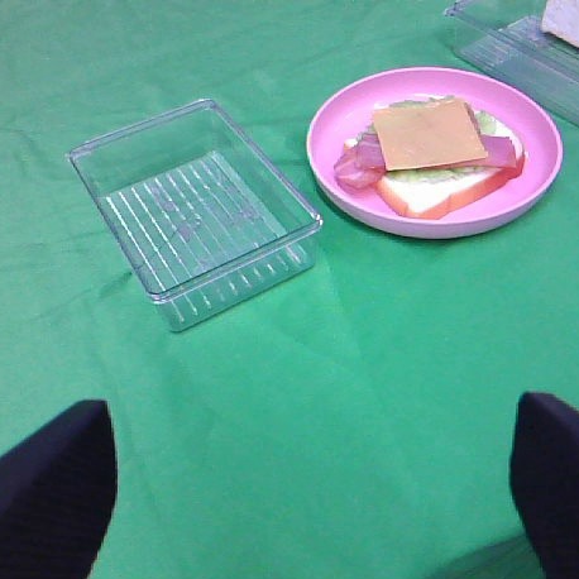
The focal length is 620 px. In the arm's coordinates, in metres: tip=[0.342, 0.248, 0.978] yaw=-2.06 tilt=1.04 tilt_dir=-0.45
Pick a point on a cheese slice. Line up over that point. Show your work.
Cheese slice: at (435, 133)
Going straight down, the gripper lands: below the picture
Gap right in the picture ≈ 0.096 m
Gap up in the picture ≈ 0.369 m
Picture right, in the arm's axes = (cos(yaw), sin(yaw)) = (cos(-2.06), sin(-2.06)) = (-0.470, -0.883)
Picture up, in the arm's axes = (-sin(yaw), cos(yaw)) = (0.883, -0.470)
Move = gap right × picture right + gap up × picture up = 0.096 × (-0.470, -0.883) + 0.369 × (0.883, -0.470) = (0.281, -0.258) m
New position = tip + move = (0.342, 0.248) + (0.281, -0.258) = (0.623, -0.010) m
Distance to move = √(0.281² + (-0.258)²) = 0.381 m
Lined up to begin with (within 0.02 m)? 0.381 ≥ 0.02, so no
